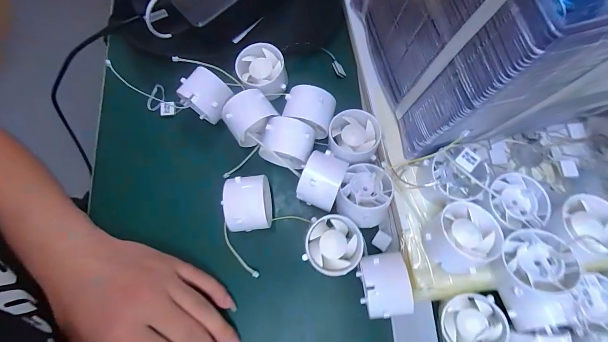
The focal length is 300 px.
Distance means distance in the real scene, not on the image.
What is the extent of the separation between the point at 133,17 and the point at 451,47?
342mm

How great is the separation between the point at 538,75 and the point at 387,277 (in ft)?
0.605

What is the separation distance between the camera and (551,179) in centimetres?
28.9

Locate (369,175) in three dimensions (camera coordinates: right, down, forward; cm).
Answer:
(6.2, 0.4, 28.3)

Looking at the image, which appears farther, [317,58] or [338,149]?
[317,58]

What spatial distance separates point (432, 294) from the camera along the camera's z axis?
262mm

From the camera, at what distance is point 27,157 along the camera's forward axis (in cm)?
33.4

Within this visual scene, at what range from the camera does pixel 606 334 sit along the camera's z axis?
0.253 m

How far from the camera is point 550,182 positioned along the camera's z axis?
288 mm

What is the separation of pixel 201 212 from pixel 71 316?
183 mm

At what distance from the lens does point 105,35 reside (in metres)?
0.356

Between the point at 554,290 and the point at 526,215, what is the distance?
6.0 centimetres

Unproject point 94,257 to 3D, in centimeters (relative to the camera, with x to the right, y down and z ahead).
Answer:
(-17.8, 7.3, 26.4)

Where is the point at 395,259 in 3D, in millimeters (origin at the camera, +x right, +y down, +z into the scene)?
(79, 76, 263)

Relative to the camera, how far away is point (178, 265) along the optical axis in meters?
0.285

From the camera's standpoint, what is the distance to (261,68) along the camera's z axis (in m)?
0.317

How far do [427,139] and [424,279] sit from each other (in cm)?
12.1

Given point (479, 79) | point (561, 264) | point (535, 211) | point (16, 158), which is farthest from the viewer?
point (16, 158)

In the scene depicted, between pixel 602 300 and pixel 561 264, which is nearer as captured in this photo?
pixel 561 264

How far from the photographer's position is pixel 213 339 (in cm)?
26.8

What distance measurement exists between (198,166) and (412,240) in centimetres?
26.1

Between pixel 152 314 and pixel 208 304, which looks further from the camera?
pixel 208 304

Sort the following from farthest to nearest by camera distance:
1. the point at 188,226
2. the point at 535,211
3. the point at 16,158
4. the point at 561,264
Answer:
the point at 188,226 > the point at 16,158 > the point at 535,211 > the point at 561,264
